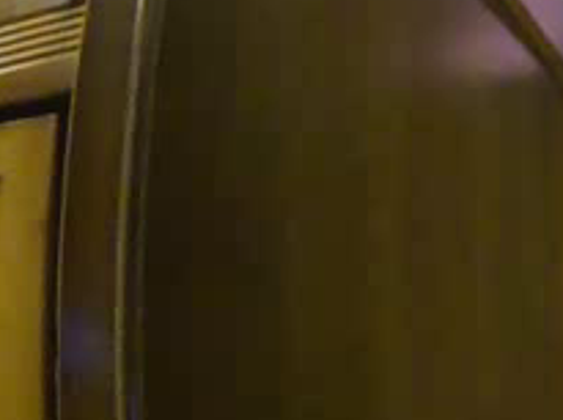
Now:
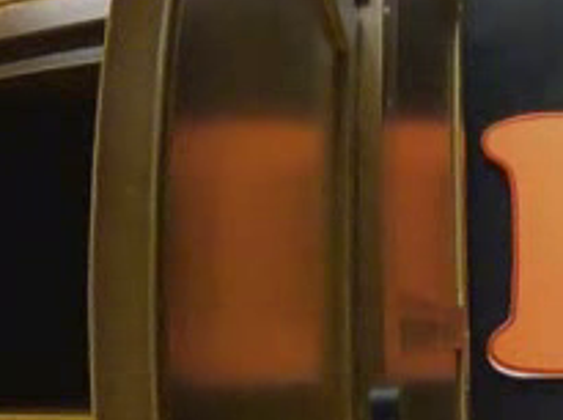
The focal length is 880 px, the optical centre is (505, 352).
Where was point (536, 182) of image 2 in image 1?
out of view
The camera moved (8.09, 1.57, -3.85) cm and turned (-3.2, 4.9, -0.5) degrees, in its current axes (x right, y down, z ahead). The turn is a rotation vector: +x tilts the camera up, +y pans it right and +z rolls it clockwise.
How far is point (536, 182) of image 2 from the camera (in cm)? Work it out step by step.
In image 1: out of view, so can't triangulate
Depth ≈ 89.2 cm
